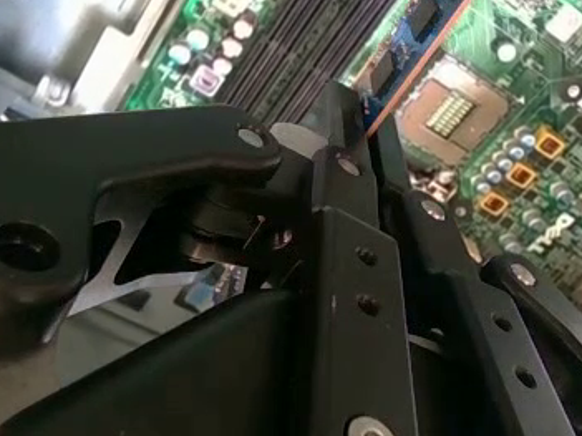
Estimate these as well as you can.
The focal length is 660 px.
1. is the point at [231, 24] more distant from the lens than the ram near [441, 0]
yes
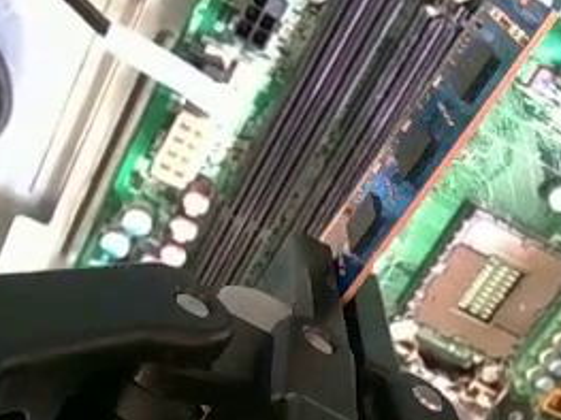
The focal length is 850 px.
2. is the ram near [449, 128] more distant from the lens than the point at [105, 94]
no
